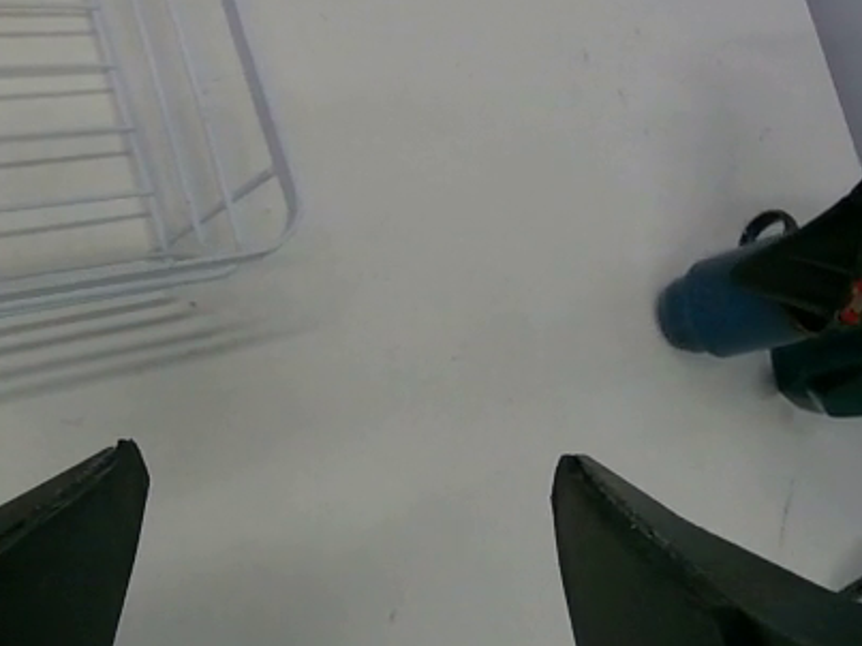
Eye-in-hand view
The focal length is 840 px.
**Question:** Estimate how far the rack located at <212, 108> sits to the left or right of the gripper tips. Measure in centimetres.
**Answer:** Left 8.1 centimeters

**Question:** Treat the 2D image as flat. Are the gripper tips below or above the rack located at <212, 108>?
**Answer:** Below

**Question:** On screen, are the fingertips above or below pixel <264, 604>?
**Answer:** Above

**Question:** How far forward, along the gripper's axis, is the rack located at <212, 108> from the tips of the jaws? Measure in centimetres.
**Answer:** ~28.3 centimeters

